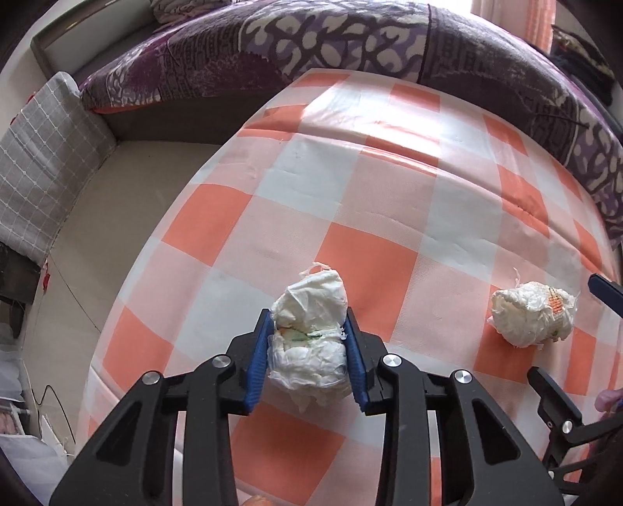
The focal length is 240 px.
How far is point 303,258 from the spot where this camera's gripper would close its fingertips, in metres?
0.04

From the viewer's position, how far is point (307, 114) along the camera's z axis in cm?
18.4

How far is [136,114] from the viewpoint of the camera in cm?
53.4

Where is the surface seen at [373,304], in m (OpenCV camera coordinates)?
(0.036, 0.025, 0.125)

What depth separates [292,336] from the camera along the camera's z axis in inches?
3.88

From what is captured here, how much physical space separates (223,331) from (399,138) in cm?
18.5

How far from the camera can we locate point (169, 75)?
0.35 meters

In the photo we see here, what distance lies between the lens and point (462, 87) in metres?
0.20

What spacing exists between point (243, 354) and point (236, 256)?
7.3 cm

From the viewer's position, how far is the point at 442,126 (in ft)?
0.56

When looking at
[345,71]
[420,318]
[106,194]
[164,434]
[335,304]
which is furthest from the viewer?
[106,194]

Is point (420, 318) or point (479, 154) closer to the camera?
point (420, 318)

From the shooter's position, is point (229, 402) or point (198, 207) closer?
point (229, 402)

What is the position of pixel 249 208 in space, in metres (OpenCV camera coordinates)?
(-0.038, -0.033, 0.155)

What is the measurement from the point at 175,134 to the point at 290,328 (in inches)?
29.33

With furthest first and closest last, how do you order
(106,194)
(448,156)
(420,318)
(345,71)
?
1. (106,194)
2. (345,71)
3. (448,156)
4. (420,318)

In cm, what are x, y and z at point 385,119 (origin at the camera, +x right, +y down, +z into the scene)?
(6.8, -12.0, 17.6)

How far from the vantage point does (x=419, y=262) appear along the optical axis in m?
0.13

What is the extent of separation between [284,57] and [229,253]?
33.1cm

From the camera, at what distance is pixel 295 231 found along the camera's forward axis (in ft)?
0.47

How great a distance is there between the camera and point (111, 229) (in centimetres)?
52.8

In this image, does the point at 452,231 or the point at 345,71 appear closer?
the point at 452,231

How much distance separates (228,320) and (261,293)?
0.98 inches

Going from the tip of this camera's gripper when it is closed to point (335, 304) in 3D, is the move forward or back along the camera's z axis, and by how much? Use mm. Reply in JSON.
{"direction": "back", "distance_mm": 32}

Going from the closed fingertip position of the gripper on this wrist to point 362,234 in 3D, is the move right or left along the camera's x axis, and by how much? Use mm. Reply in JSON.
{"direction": "right", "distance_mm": 33}

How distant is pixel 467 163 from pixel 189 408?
0.22 meters

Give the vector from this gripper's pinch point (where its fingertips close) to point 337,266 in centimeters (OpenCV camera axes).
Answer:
(1.7, -3.0, 0.4)
